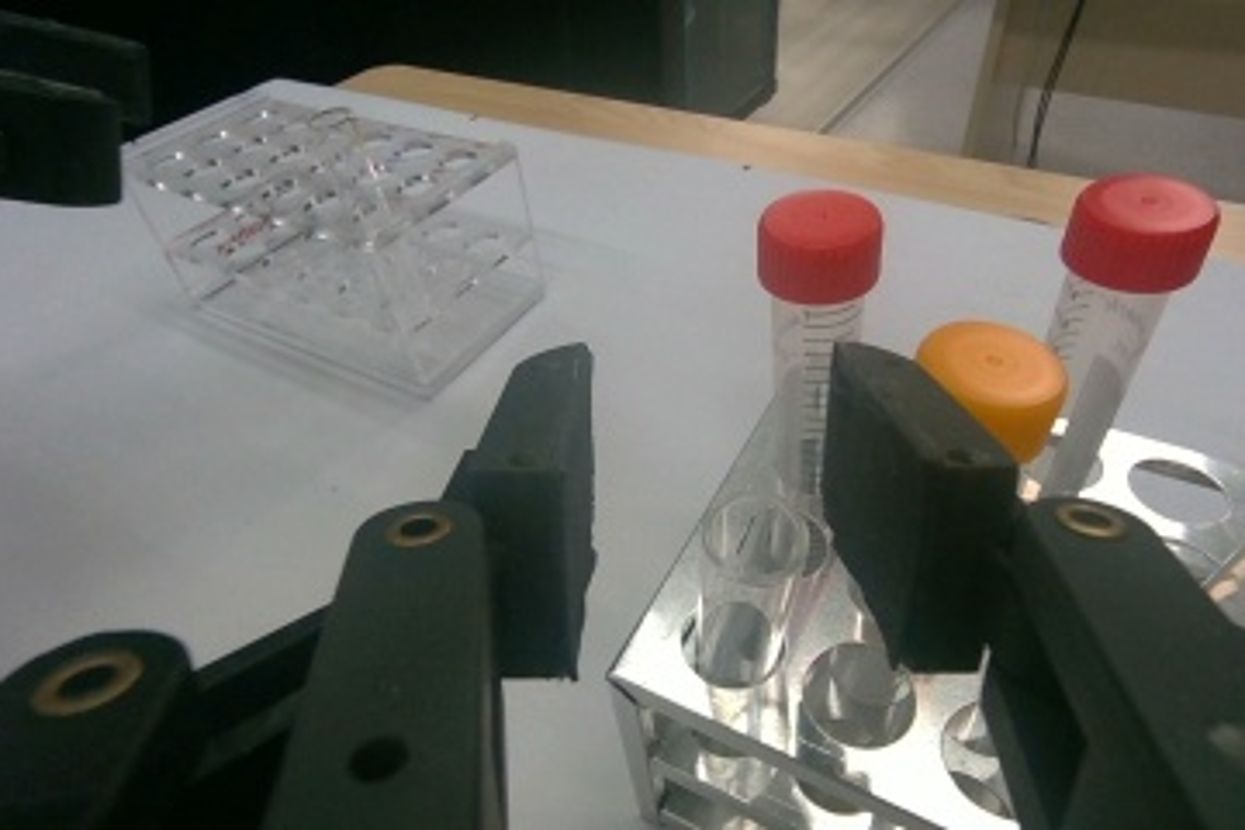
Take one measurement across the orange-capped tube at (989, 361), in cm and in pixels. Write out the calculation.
Physical size ≈ 2.0 cm
Edges: (951, 323), (1051, 424)
Apparent size = √((1051 - 951)² + (424 - 323)²) = 142 px
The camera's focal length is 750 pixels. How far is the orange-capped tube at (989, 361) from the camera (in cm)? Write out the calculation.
Distance from the camera = focal length · physical size / apparent size = 750 · 2.0 / 142 = 10.6 cm
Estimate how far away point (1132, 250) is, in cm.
11.8
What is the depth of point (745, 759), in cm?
15.4
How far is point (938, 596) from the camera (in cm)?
7.7
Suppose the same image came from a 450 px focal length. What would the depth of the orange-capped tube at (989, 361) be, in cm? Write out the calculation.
Distance from the camera = focal length · physical size / apparent size = 450 · 2.0 / 142 = 6.3 cm
